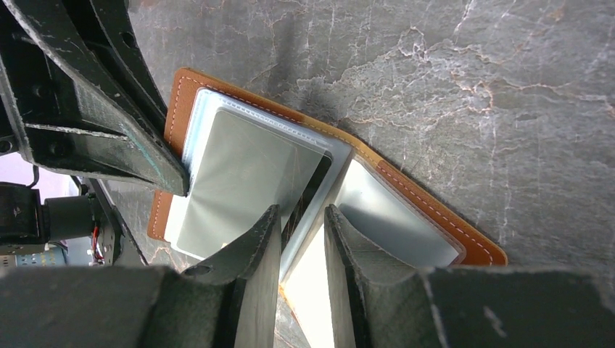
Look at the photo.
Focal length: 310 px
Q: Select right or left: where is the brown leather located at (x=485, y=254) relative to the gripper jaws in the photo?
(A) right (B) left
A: A
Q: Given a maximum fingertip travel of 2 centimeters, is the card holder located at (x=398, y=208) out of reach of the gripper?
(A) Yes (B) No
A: A
